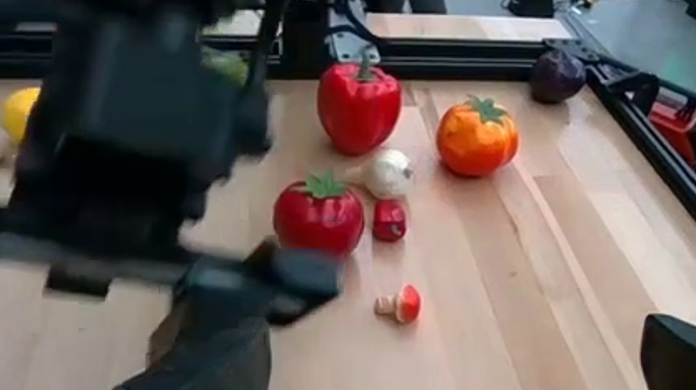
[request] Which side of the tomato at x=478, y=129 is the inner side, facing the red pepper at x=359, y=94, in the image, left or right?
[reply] Left.
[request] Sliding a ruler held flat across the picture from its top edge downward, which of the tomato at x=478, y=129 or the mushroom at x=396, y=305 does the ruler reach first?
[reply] The tomato.
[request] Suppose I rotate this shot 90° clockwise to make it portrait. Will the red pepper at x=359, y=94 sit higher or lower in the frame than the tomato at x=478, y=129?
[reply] Higher.
